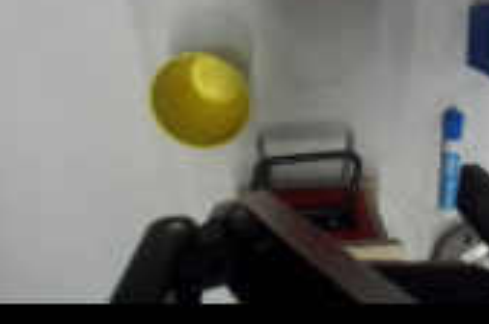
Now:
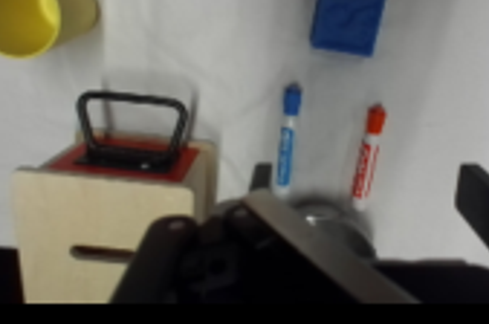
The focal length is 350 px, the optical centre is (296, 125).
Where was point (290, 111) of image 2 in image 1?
[452, 136]
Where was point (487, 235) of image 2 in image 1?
on the gripper
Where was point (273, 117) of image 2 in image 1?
[431, 144]
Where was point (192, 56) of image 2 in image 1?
[344, 100]
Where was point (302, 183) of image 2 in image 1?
hidden
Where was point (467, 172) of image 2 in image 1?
on the gripper
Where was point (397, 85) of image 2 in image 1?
out of view
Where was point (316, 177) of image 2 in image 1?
hidden
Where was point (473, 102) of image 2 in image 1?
out of view
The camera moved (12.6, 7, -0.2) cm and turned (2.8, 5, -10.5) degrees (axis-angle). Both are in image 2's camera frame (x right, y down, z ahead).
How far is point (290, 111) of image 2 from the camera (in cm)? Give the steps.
Same point in image 1: (452, 136)
Lens distortion: small
Corrected for the turn = (452, 136) rotated by (-2.8, -5, 10.5) degrees = (411, 177)
Disparity in x = 411 − 290 = 121 px
Pixels from centre = 411 − 296 = 115 px
Depth = (focal length × move right − pixels from centre × move ahead) ÷ disparity = (350 × 12.6 − 115 × (-0.2)) ÷ 121 = (4410 − (-23)) ÷ 121 = 4433 ÷ 121 = 36.6 cm
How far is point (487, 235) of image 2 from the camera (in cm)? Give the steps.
Same point in image 1: it moves with the camera, so can't triangulate
Estimated depth ≈ 12.6 cm
